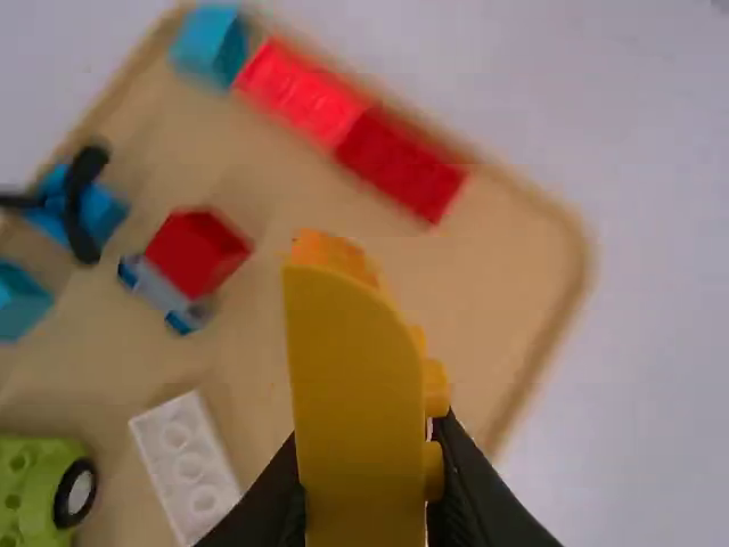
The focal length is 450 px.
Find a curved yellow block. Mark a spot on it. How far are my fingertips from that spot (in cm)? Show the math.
Where the fingertips would meet: pixel (376, 439), depth ≈ 9.5 cm
Curved yellow block: pixel (347, 393), depth ≈ 6.7 cm
Ahead = object depth − fingertip depth = 6.7 − 9.5 = -2.8 cm
Right of the fingertips ≈ -0.4 cm
Down from the fingertips ≈ -1.7 cm
Straight-line distance = √(ahead² + right² + down²) = √((-2.8)² + (-0.4)² + (-1.7)²) = 3.3 cm
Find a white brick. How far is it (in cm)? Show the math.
Position in the image: (185, 465)
Edges: (153, 484), (223, 454)
Span in the image = √((223 − 153)² + (484 − 454)²) = 76 px
Actual span ≈ 3.4 cm
Depth = focal length × actual span / span in the image = 450 × 3.4 / 76 = 20.1 cm
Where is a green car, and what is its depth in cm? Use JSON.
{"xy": [34, 491], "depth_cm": 18.3}
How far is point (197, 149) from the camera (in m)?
0.232
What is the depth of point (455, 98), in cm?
24.8
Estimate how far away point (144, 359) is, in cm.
22.0
